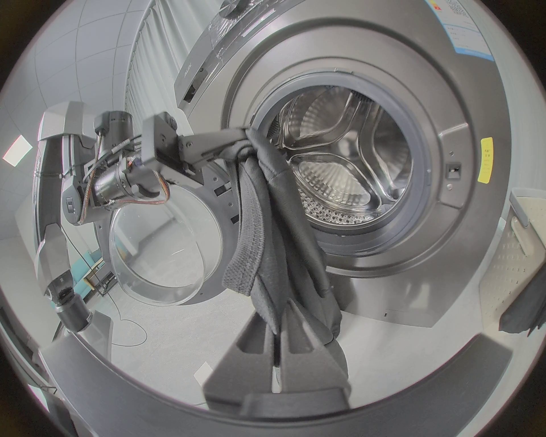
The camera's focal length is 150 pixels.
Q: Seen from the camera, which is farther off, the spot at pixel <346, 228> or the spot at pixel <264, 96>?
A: I'd go with the spot at pixel <346, 228>.
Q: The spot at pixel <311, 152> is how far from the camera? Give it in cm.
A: About 51.1 cm from the camera.
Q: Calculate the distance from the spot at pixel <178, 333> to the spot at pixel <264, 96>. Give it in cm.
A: Just about 102.0 cm.
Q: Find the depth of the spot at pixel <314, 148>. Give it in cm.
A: 49.5 cm.
